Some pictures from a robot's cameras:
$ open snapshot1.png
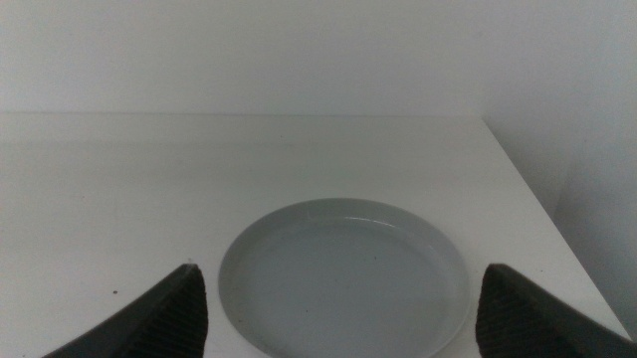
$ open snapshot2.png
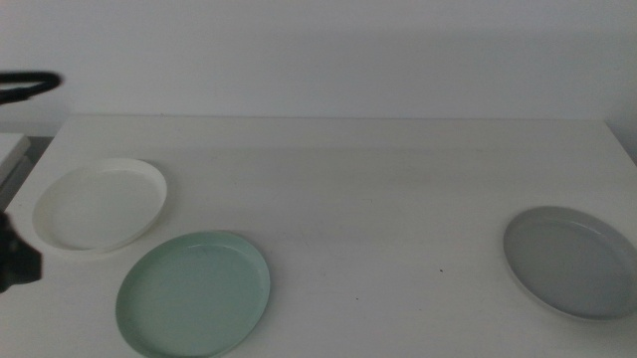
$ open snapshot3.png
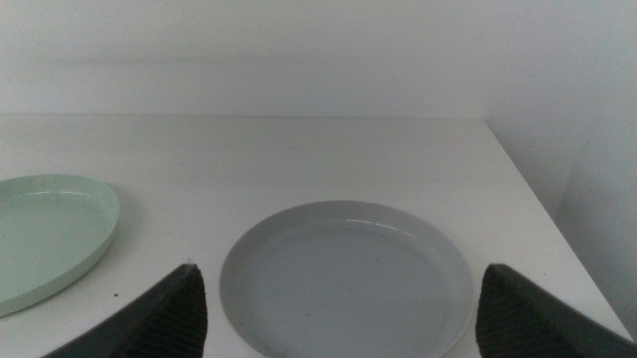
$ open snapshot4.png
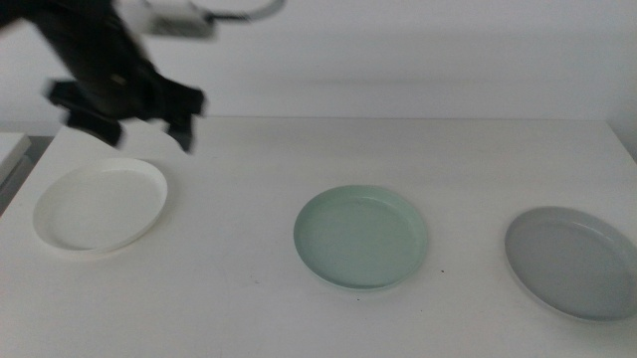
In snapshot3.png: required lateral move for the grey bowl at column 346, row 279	right
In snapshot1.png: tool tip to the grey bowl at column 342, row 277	24.2 centimetres
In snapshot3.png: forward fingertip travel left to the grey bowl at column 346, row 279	20.5 centimetres
